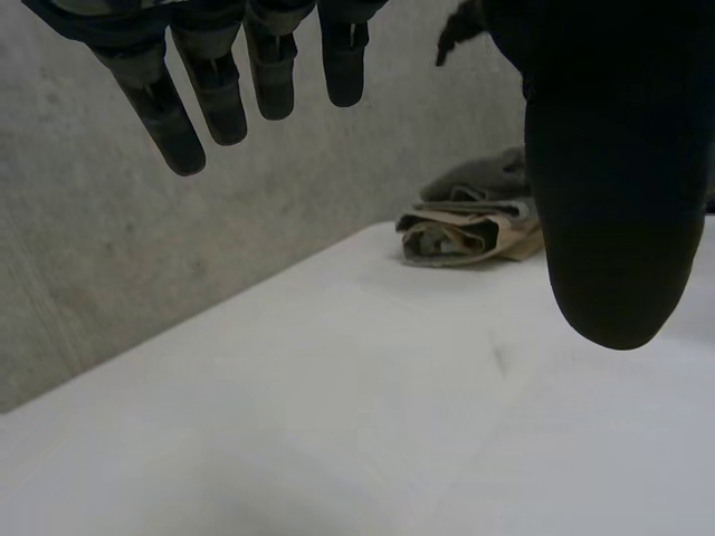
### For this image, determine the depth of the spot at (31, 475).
Its depth is about 16.0 inches.

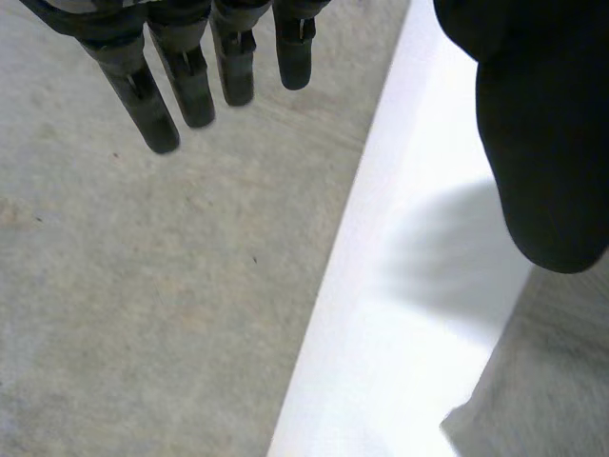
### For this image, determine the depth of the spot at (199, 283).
Its depth is about 19.8 inches.

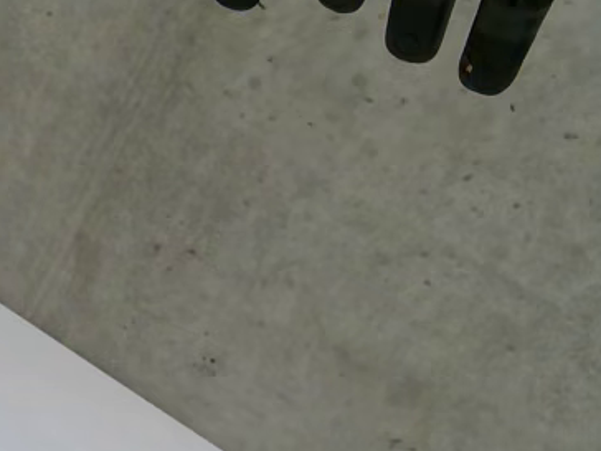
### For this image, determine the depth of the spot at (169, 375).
Its depth is about 27.2 inches.

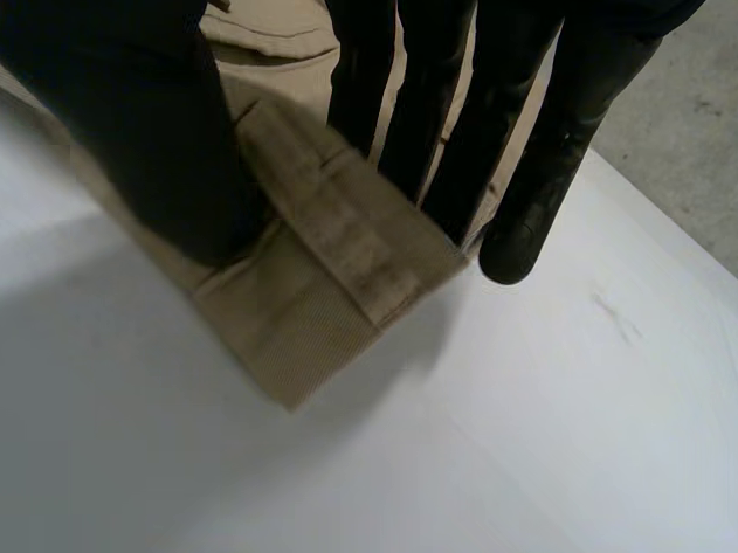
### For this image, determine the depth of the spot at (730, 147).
Its depth is about 20.2 inches.

